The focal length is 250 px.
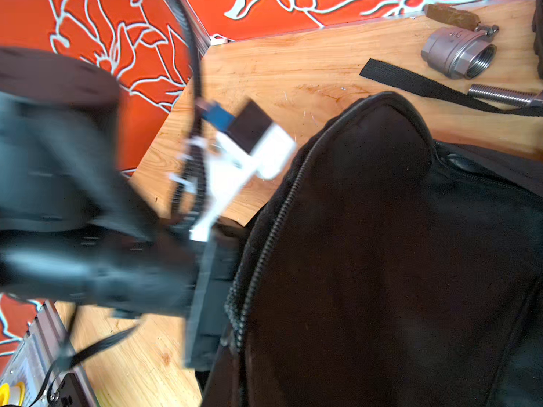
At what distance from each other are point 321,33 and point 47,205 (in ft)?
1.714

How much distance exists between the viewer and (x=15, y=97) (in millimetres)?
75

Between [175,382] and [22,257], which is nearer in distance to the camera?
[22,257]

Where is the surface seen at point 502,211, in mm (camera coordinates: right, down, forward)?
(198, 5, 240)

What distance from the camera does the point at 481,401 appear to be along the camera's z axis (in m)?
0.206

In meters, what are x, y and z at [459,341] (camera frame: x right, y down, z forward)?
(0.147, 0.102, 0.221)

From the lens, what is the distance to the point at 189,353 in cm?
12.9

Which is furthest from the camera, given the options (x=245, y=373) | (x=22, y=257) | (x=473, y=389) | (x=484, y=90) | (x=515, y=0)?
(x=515, y=0)

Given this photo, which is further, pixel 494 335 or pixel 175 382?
pixel 175 382

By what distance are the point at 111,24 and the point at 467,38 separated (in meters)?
0.633

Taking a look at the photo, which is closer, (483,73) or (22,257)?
(22,257)

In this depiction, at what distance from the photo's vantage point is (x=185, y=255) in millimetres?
147

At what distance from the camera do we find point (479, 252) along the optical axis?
23.6cm

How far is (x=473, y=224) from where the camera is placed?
0.245 meters

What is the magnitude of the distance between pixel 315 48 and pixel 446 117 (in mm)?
261

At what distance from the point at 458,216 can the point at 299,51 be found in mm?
388

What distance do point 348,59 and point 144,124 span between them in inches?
19.78

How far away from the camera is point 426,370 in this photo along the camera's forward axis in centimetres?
22.2

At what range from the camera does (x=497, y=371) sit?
20.9cm

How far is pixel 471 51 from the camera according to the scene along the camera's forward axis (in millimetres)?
293

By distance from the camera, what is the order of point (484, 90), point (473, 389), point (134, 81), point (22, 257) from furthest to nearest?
1. point (134, 81)
2. point (484, 90)
3. point (473, 389)
4. point (22, 257)

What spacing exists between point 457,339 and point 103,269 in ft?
0.872

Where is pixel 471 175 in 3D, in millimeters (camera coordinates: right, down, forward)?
(186, -25, 256)
